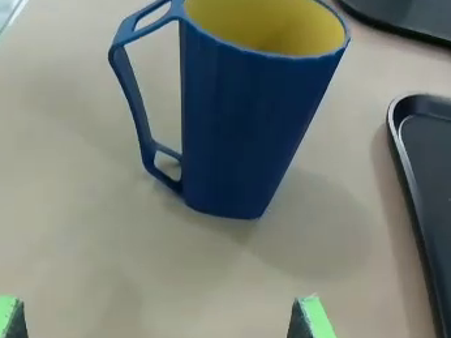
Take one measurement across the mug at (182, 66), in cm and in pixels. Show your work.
Physical size ≈ 10.1 cm
Opposite edges: (115, 33), (306, 128)
Size in pixels = √((306 − 115)² + (128 − 33)²) = 213 px
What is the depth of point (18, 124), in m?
0.31
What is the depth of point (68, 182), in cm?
28.2
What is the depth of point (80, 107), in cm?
32.8
